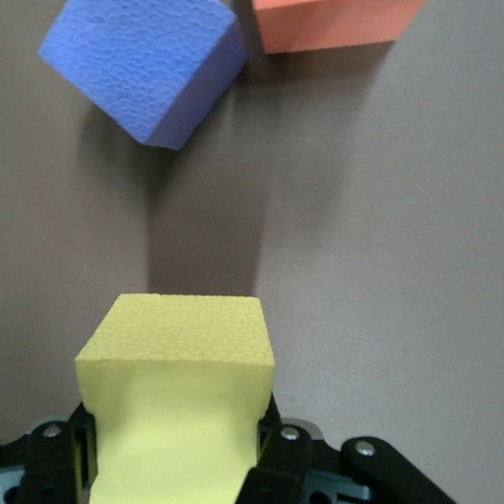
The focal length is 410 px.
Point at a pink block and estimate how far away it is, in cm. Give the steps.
Pixel: (293, 25)
Endpoints: (258, 26), (406, 26)
Span in pixels = 406 − 258 = 148 px
Actual span ≈ 6.4 cm
Depth = focal length × actual span / span in pixels = 410 × 6.4 / 148 = 17.7 cm
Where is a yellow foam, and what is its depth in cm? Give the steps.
Pixel: (174, 370)
Endpoints: (83, 399), (269, 399)
Span in pixels = 269 − 83 = 186 px
Actual span ≈ 5.5 cm
Depth = focal length × actual span / span in pixels = 410 × 5.5 / 186 = 12.1 cm
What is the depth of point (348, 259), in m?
0.215
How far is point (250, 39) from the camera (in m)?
0.204
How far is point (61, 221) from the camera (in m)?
0.241
